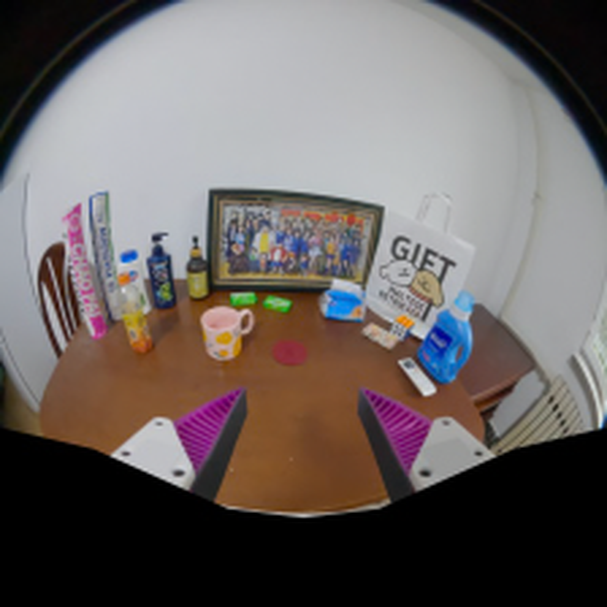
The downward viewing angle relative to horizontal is 31 deg.
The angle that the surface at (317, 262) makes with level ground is 81 deg.
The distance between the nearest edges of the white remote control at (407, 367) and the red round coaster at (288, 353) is 258 mm.
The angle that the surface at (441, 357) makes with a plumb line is 7 deg.
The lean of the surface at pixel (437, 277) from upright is 3 deg.
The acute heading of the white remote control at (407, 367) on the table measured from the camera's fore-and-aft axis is 22 deg.
